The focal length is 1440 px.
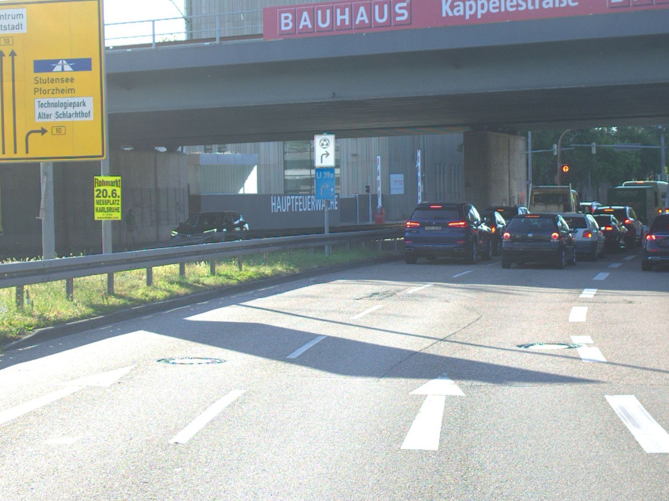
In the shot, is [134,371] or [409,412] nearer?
[409,412]

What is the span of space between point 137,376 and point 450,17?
29.7 m

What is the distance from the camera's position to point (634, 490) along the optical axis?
832 centimetres

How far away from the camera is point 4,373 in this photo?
1373 cm

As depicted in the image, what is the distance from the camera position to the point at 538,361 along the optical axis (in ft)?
50.8

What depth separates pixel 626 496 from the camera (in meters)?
8.10

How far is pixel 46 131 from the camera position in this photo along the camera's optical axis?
87.9 ft

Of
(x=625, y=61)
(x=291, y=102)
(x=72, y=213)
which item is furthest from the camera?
(x=72, y=213)

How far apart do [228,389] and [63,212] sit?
5478 cm

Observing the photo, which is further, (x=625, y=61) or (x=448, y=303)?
(x=625, y=61)

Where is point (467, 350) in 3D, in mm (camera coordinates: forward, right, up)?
(16750, 1547, -1158)

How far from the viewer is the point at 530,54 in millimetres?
42949

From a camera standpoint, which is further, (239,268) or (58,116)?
(239,268)

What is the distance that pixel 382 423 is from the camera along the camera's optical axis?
10694 mm

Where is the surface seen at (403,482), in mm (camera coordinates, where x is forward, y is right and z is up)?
(8402, 402, -1349)

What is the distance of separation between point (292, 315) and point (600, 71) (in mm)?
22827

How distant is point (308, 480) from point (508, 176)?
57059mm

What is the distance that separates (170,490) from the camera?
26.7 ft

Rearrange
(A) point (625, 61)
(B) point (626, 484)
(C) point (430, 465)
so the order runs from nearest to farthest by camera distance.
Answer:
1. (B) point (626, 484)
2. (C) point (430, 465)
3. (A) point (625, 61)

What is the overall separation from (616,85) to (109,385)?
3197 cm

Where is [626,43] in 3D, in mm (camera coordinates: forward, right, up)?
(41519, 8429, 5966)

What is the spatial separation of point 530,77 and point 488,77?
1354mm

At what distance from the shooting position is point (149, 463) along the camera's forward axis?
351 inches
